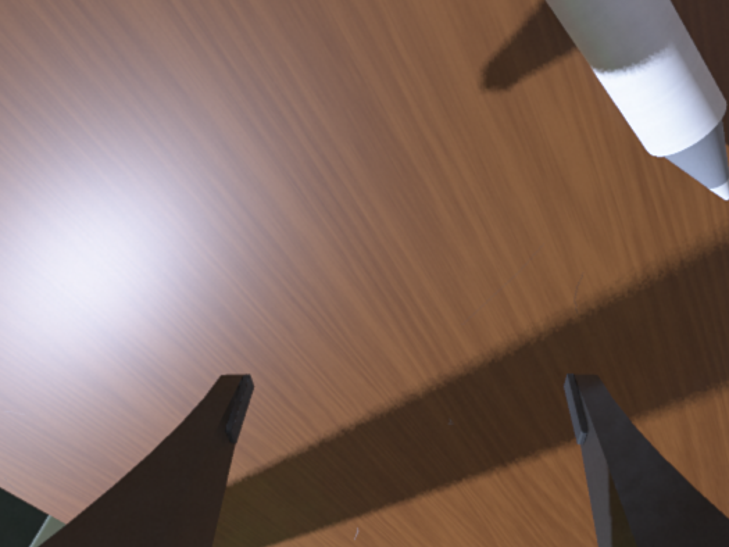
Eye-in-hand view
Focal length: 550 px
(1) Where's the marker relative to the claw, left or right?
1. left 2. right
Solution: 2. right
(2) Looking at the gripper, is point (72, 190) off to its left or its right?
1. left 2. right
Solution: 1. left
(3) Is the tool tip left of point (710, 471)?
1. Yes 2. No
Solution: 1. Yes
(4) Compute the distance along the gripper's forward axis from the finger tips to the marker.
1. 3.7 centimeters 2. 1.8 centimeters
Solution: 1. 3.7 centimeters
(5) In this picture, how far from the camera is point (72, 190)?
1. 15.5 centimeters 2. 9.7 centimeters
Solution: 1. 15.5 centimeters
